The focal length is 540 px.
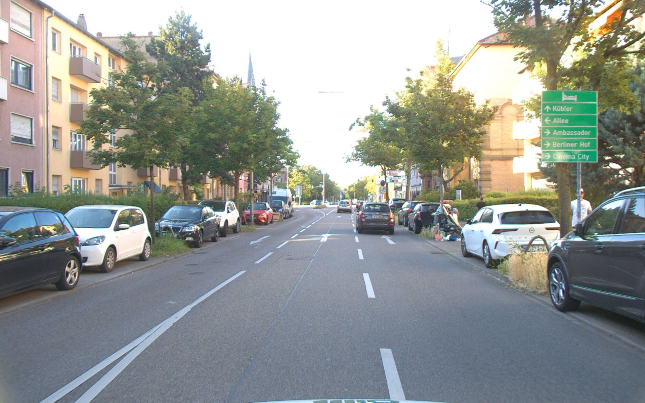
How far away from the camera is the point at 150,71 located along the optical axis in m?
16.5

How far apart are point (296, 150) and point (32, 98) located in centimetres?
1979

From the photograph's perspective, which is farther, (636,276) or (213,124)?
(213,124)

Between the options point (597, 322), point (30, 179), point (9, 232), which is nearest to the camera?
point (597, 322)

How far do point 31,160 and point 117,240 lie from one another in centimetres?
2031

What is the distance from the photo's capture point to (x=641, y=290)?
19.4ft

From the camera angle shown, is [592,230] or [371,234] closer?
[592,230]

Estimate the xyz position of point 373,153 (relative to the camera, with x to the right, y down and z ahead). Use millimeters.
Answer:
(4272, -3929, 50442)

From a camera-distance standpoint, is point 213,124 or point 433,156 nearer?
point 433,156

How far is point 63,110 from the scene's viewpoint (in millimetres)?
32982

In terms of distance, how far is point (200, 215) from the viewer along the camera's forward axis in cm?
2074

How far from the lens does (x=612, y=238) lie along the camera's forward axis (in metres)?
6.58

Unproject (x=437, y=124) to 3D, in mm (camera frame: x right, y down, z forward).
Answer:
(4590, -2940, 22771)

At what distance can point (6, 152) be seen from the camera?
1086 inches

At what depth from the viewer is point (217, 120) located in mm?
27957

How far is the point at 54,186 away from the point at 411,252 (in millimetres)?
24369

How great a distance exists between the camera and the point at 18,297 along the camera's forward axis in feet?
29.9

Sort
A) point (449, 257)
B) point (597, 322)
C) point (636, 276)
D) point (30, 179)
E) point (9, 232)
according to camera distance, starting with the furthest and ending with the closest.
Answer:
point (30, 179)
point (449, 257)
point (9, 232)
point (597, 322)
point (636, 276)

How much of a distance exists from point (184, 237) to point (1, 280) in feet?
35.2

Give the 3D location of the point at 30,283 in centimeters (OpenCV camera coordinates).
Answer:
(-478, 131, 872)

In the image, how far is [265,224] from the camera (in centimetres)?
3623

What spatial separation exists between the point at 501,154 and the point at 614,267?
153 feet

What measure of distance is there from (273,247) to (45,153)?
19.2 metres
